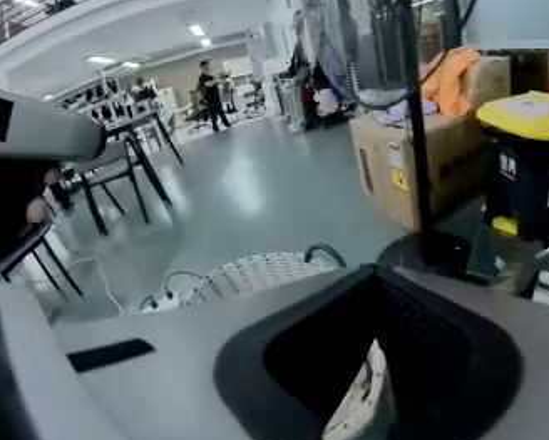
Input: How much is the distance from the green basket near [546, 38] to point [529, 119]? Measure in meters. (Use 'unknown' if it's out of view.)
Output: unknown
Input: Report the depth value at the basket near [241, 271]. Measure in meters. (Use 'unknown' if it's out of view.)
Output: Approximately 0.665 m.
